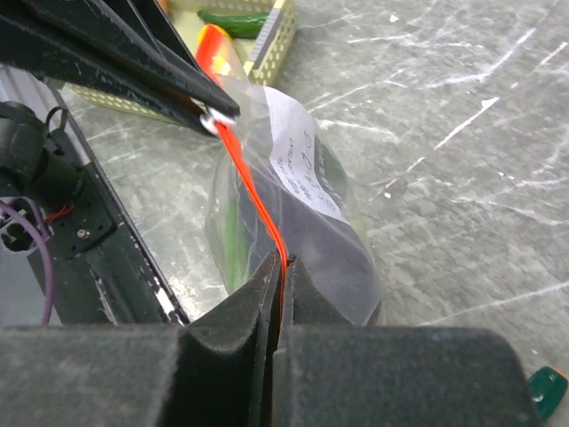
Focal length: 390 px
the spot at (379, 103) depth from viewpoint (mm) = 467
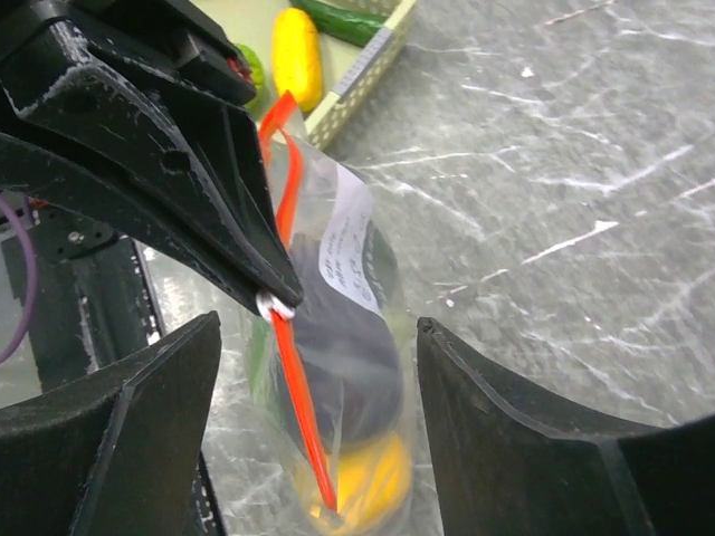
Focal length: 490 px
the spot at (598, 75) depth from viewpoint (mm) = 506
